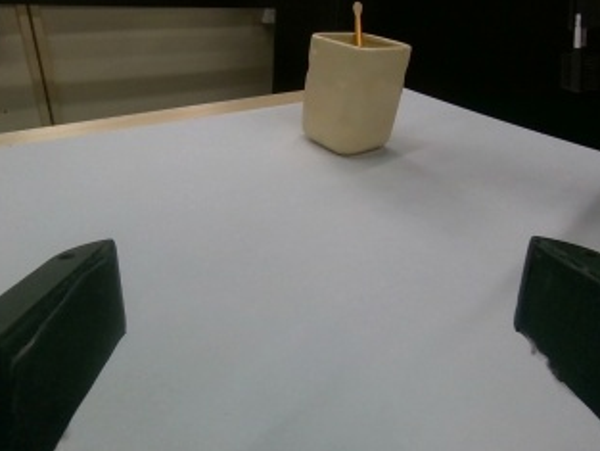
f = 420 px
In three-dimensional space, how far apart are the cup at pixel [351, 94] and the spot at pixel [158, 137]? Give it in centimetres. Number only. 20.5
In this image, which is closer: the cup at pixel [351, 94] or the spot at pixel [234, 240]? spot at pixel [234, 240]
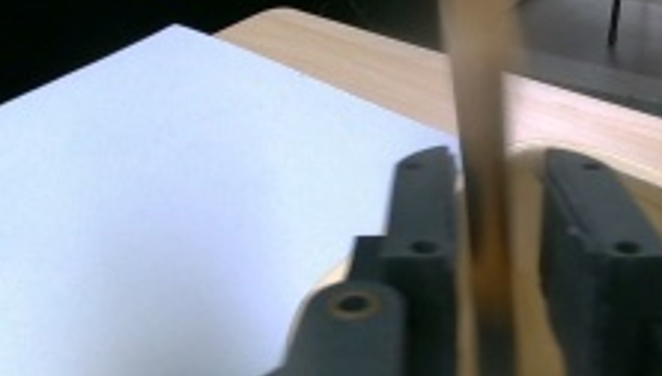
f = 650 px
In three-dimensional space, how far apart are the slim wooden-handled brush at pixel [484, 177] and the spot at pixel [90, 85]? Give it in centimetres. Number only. 47.8
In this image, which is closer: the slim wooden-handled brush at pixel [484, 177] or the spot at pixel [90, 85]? slim wooden-handled brush at pixel [484, 177]
